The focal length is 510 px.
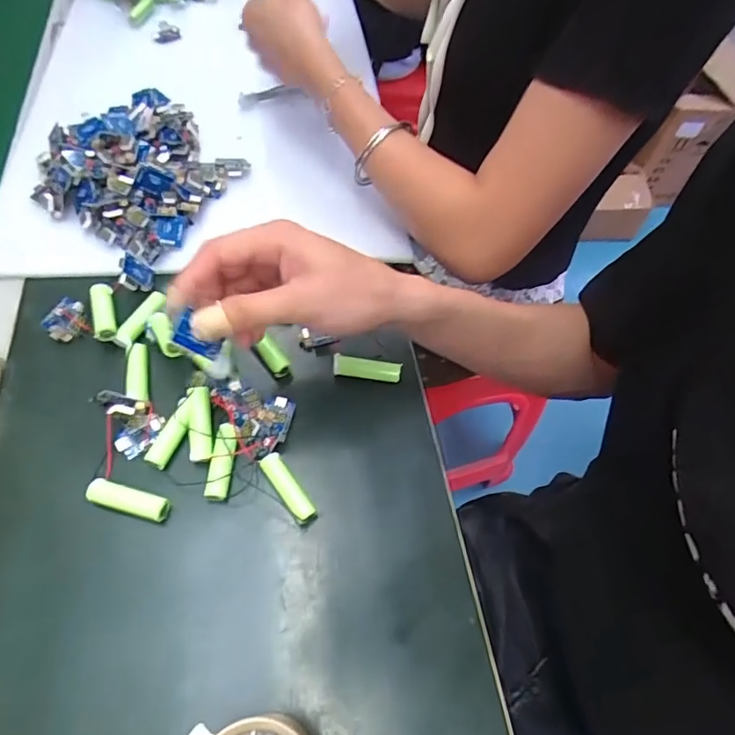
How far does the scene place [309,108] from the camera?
1.757 ft

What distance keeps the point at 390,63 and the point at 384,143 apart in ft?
2.553

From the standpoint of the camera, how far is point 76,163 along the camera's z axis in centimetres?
43.0

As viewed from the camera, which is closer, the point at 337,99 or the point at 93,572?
the point at 93,572

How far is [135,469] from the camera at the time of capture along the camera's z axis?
341 millimetres

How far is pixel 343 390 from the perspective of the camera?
415 mm

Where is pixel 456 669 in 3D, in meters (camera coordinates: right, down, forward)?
(0.052, 0.176, 0.295)

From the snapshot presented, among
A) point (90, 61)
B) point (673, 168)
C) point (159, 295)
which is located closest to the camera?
point (159, 295)

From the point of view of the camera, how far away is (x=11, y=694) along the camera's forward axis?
277 millimetres

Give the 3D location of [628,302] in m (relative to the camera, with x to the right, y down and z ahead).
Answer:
(0.206, -0.052, 0.400)

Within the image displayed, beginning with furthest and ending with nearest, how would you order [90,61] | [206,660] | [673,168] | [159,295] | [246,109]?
1. [673,168]
2. [90,61]
3. [246,109]
4. [159,295]
5. [206,660]

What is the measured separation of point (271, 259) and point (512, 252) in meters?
0.220

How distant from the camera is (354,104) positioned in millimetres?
419

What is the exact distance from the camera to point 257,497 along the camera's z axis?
1.084 feet

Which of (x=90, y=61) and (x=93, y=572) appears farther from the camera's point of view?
(x=90, y=61)

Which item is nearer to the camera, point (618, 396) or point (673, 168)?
point (618, 396)

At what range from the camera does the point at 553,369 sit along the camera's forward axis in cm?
40.1

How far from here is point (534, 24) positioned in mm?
469

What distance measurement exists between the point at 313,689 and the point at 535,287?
46.6cm

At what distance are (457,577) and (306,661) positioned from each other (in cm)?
10.3

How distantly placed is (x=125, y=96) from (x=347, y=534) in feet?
2.314

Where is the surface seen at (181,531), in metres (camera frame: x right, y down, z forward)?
(-0.120, 0.106, 0.326)

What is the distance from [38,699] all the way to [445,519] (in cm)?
25.3
